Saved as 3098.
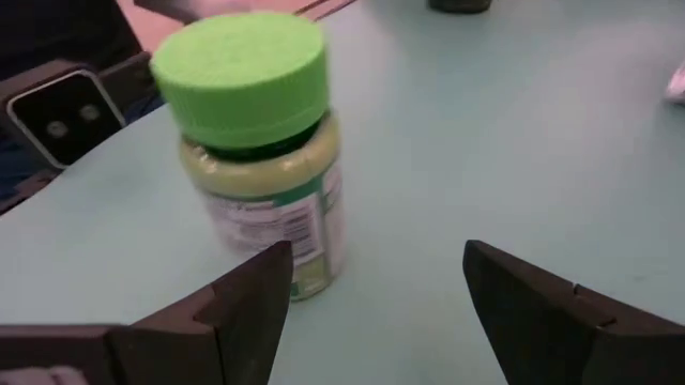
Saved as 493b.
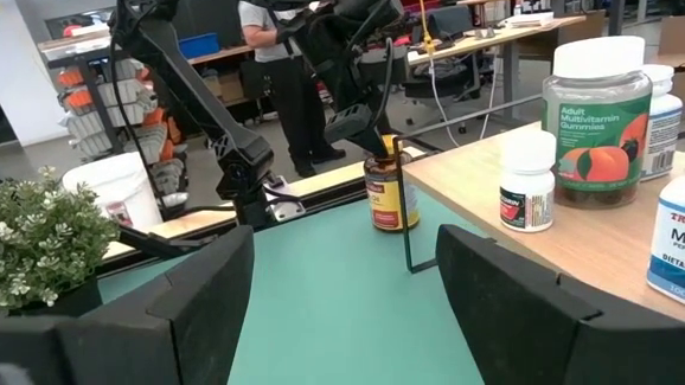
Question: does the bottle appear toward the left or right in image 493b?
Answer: Right.

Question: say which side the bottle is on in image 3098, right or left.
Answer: Left.

